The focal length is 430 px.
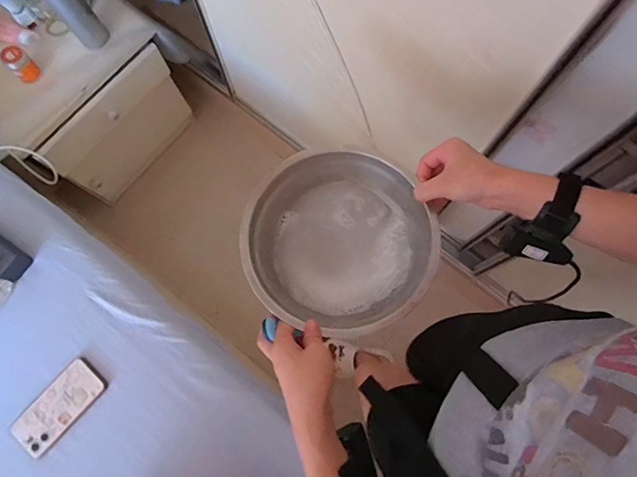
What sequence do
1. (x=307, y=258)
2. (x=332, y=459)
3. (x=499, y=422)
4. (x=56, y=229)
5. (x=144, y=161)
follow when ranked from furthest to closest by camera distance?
1. (x=144, y=161)
2. (x=56, y=229)
3. (x=307, y=258)
4. (x=332, y=459)
5. (x=499, y=422)

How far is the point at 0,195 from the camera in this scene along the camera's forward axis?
0.863m

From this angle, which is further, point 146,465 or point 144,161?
point 144,161

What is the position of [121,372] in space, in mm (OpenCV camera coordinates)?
(-354, 242, 788)

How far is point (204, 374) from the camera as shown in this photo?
0.781m

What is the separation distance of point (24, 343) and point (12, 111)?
53.1cm

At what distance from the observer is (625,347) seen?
0.259 metres

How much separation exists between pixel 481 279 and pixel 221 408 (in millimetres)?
761

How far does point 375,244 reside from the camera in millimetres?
551

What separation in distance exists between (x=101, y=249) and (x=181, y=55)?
56.8 centimetres

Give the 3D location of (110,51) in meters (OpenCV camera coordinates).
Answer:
(-0.496, -0.448, 1.048)

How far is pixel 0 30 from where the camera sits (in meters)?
1.034

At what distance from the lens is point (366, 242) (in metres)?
0.553

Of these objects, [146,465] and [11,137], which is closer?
[146,465]

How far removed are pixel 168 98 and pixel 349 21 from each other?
1022 mm

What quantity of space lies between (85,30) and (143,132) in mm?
527

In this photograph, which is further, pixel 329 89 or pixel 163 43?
pixel 163 43

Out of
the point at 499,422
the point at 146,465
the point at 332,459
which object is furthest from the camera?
the point at 146,465

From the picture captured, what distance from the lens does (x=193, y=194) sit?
64.12 inches

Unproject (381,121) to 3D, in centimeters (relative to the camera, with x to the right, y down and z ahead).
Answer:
(12.2, -22.5, 82.7)

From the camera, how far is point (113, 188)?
1.497m

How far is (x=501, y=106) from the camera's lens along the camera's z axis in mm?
565

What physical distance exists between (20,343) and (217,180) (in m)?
0.939
